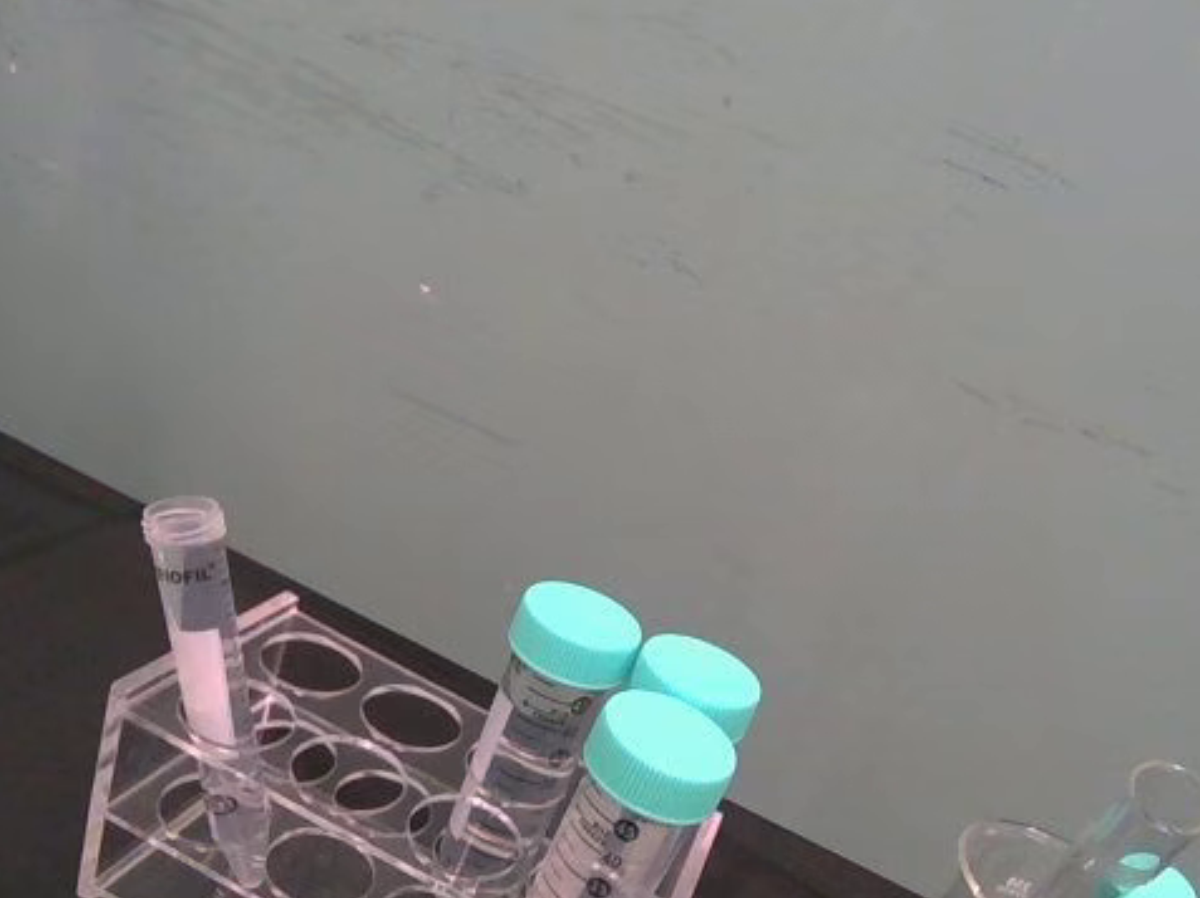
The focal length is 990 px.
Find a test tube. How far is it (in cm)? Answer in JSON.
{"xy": [182, 526], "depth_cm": 23.6}
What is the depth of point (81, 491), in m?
0.458
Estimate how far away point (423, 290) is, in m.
0.770
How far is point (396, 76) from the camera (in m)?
0.719
